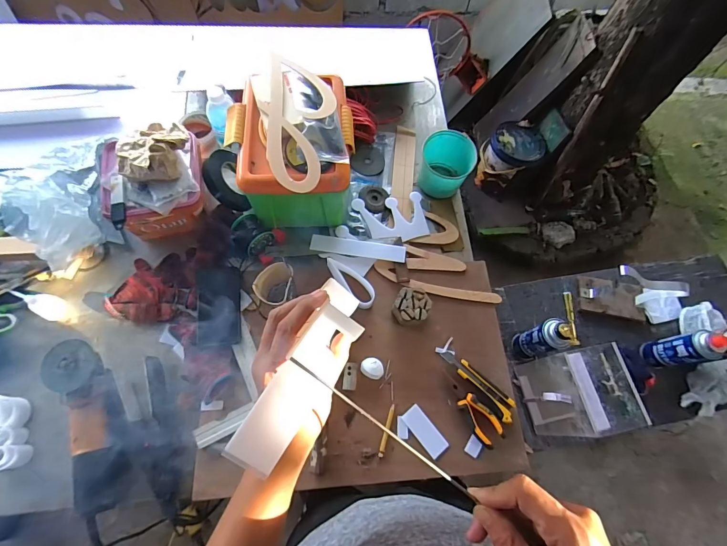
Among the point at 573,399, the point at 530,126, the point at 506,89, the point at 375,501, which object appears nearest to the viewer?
the point at 375,501

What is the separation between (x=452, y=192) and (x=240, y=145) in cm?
48.0

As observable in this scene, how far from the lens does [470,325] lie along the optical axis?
0.763 meters

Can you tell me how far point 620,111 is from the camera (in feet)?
4.301

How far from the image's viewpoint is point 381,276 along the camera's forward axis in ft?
2.601

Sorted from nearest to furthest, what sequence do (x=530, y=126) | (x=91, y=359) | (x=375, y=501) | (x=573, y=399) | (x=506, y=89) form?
(x=375, y=501) → (x=91, y=359) → (x=573, y=399) → (x=530, y=126) → (x=506, y=89)

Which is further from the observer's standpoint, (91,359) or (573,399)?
(573,399)

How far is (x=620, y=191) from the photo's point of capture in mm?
1663

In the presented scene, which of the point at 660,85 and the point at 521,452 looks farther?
the point at 660,85

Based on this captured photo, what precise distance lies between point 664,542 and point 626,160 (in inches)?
61.18

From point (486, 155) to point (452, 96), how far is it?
0.392 m

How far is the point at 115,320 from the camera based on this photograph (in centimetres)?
74.2

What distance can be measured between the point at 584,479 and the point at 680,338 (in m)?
0.790

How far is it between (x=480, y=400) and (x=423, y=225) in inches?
15.45

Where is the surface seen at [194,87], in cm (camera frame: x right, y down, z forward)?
(-41.3, -45.5, 89.3)

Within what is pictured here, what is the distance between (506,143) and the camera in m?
1.438

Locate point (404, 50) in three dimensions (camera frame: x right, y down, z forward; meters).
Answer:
(0.118, -0.637, 1.045)

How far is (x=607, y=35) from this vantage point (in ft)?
3.932

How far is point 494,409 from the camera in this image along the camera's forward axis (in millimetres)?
686

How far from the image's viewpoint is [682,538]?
4.308 feet

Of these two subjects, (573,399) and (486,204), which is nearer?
(573,399)

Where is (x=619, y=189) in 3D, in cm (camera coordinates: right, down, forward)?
(117.1, -38.0, 166.3)

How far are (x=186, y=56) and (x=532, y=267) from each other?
4.771ft
